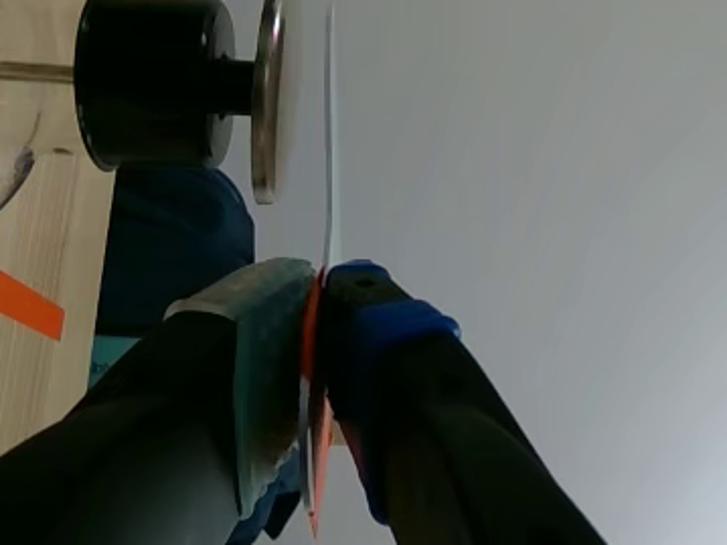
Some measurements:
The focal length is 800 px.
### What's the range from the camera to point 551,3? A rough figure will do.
90 centimeters or so.

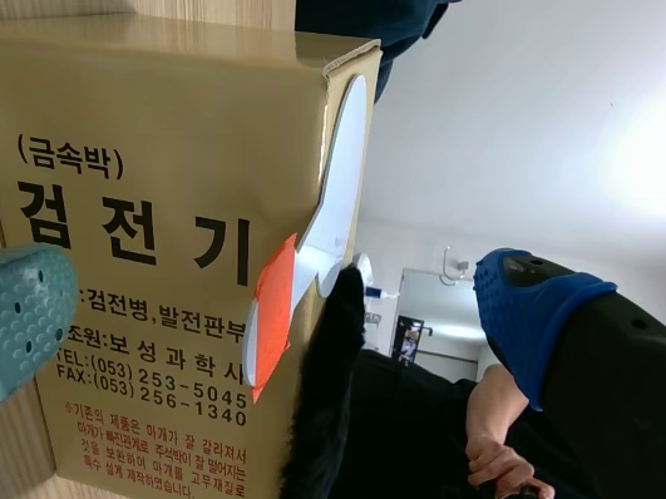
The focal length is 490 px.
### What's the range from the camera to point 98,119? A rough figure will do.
13 centimeters or so.

